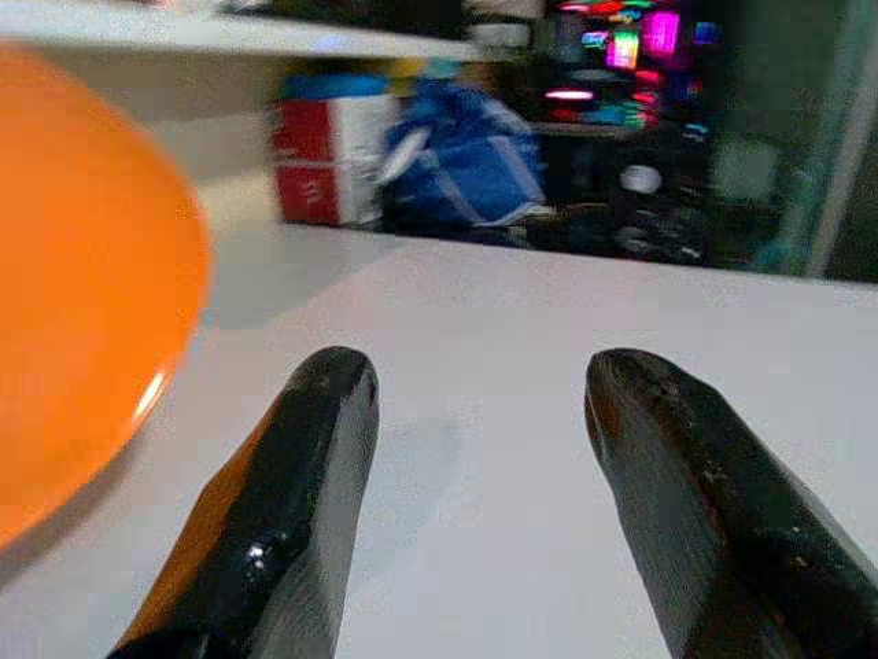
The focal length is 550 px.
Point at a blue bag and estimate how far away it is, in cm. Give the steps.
Position in the image: (461, 168)
Edges: (390, 153), (538, 153)
Apparent size = 538 - 390 = 148 px
Physical size ≈ 26.0 cm
Distance = focal length × physical size / apparent size = 550 × 26.0 / 148 = 96.6 cm
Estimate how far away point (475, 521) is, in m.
0.29
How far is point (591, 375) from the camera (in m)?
0.10
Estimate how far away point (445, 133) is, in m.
0.94
